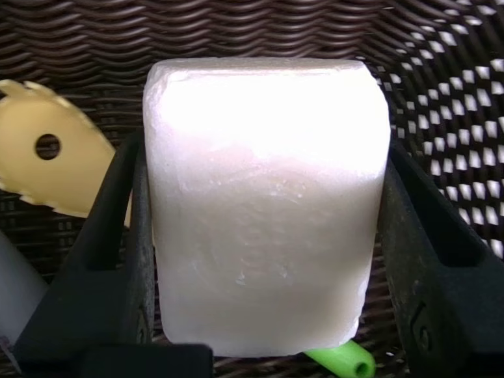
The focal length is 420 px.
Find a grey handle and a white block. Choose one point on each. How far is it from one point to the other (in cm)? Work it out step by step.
Grey handle: pixel (2, 286), depth ≈ 12.3 cm
White block: pixel (268, 125), depth ≈ 10.5 cm
Offset across the image ≈ 8.9 cm
Depth offset = 12.3 − 10.5 = 1.8 cm
Total distance = √(offset across the image² + depth offset²) = √(8.9² + 1.8²) = 9.1 cm
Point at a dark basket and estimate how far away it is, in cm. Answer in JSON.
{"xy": [485, 12], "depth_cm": 14.5}
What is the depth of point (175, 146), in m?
0.106
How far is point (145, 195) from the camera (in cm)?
11.1
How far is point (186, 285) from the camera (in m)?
0.119
